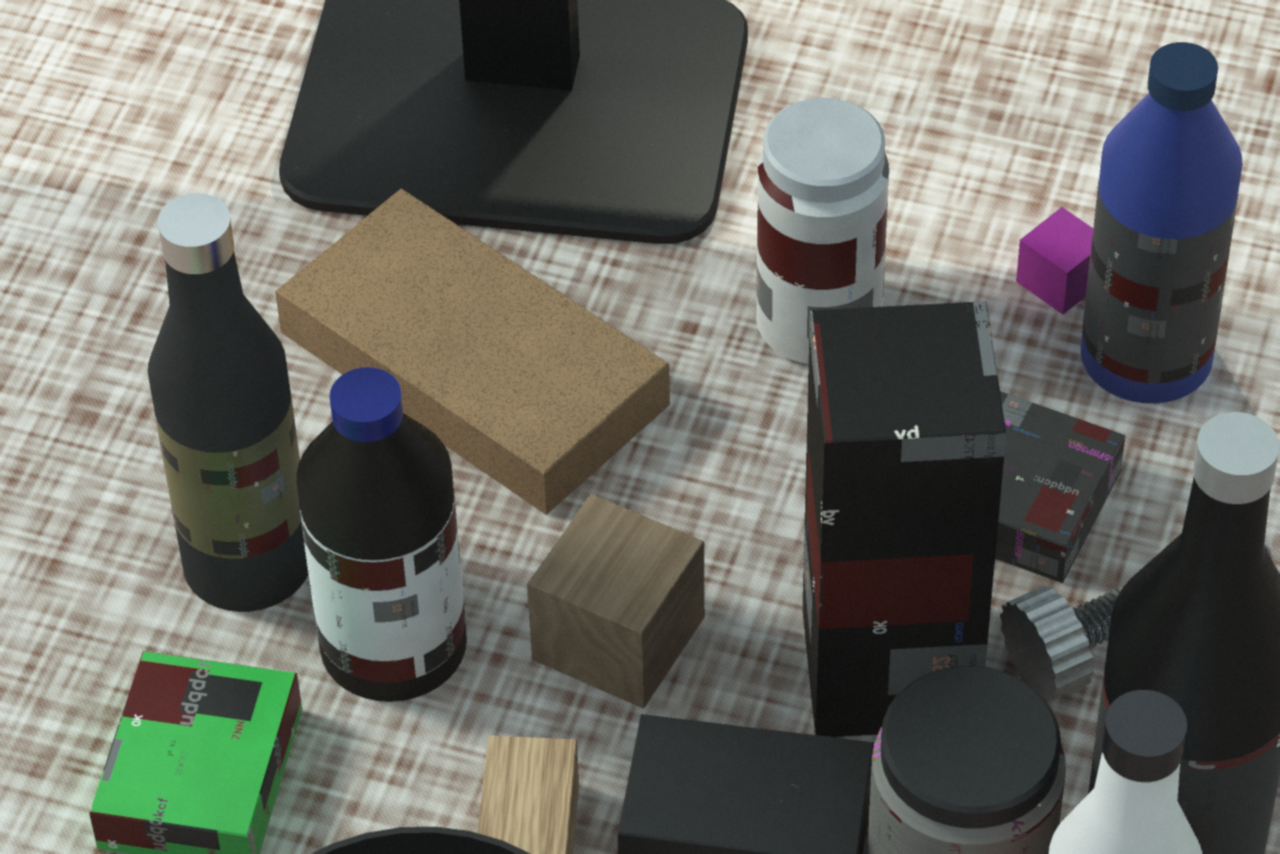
[INFO] distant one of the bottle seen at <1212, 639>, the spot at <118, 669>: The spot at <118, 669>
[INFO] distant one of the spot at <1230, 488>, the spot at <569, 780>: The spot at <569, 780>
[INFO] spatial distance the box seen at <897, 502> to the bottle seen at <1212, 639>: 0.16 m
